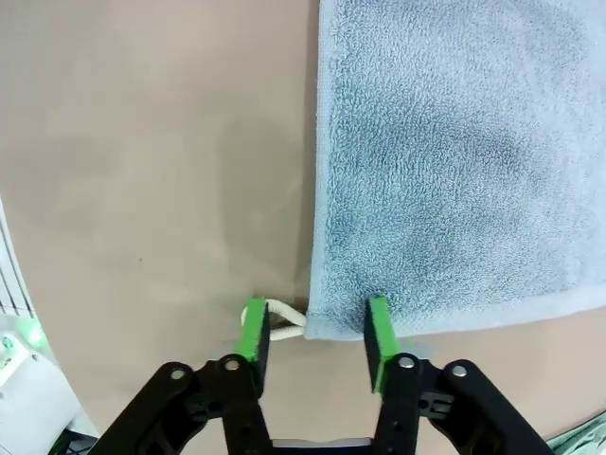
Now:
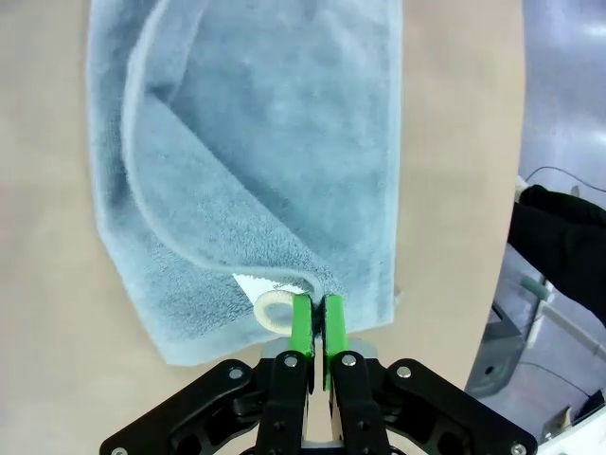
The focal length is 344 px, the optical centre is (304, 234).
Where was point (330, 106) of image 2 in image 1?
out of view
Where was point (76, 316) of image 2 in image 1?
[501, 293]
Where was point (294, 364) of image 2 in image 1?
on the gripper
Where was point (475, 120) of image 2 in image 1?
out of view
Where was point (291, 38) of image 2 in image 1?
out of view
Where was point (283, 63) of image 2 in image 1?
out of view
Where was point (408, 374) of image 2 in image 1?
on the gripper
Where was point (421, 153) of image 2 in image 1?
out of view
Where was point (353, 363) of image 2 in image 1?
on the gripper
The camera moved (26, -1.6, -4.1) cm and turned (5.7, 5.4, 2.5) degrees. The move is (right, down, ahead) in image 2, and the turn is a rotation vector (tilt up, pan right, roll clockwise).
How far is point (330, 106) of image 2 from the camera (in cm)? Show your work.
In image 1: out of view, so can't triangulate
Depth by eye ≈ 19.4 cm
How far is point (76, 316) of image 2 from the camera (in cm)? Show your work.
In image 1: (501, 293)
Lens distortion: too large to triangulate
Depth by eye ≈ 20.9 cm
